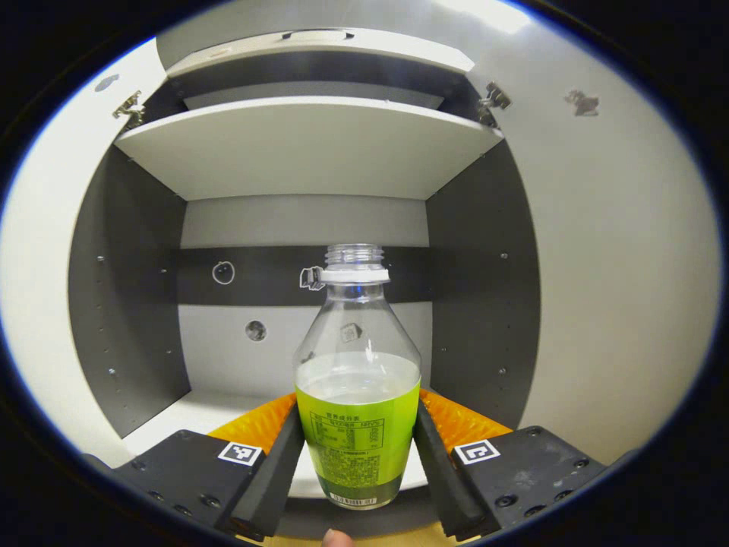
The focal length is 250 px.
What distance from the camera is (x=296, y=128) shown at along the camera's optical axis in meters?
0.234

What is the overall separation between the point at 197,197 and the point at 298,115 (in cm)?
31.7

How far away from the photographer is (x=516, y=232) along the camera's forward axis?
0.237 meters

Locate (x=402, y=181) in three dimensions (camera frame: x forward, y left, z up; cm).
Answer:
(39.9, -6.9, 18.6)

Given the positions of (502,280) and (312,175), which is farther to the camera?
(312,175)

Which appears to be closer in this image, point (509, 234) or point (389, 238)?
point (509, 234)

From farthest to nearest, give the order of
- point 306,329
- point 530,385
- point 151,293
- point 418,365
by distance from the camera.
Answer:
point 306,329
point 151,293
point 530,385
point 418,365

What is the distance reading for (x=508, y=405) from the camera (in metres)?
0.215

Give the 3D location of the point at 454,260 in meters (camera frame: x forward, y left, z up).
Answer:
(0.383, -0.149, 0.024)

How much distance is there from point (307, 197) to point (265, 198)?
86mm

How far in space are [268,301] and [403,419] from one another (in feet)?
1.206

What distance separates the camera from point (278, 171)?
13.36 inches

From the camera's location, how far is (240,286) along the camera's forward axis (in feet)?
1.316

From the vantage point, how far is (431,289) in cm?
46.3

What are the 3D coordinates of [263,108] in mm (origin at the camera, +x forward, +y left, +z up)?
(185, 106, 201)

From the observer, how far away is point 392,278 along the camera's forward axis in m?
0.452

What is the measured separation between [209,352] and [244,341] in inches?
3.30

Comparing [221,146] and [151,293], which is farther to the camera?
[151,293]

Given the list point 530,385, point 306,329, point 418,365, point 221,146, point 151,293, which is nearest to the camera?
point 418,365

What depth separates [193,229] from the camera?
39.1 centimetres

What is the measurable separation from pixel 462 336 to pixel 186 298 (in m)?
0.501

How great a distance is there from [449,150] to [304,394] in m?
0.353

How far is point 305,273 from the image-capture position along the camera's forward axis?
42.7 centimetres
